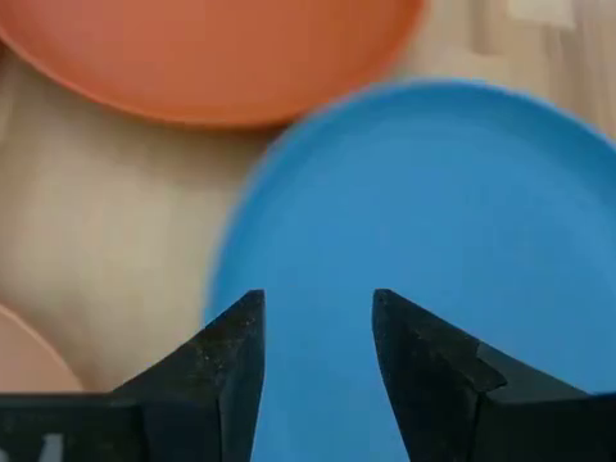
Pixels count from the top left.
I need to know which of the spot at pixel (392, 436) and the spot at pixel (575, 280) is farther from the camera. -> the spot at pixel (575, 280)
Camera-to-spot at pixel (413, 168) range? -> 7.3 in
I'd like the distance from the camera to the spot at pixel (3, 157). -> 6.2 in
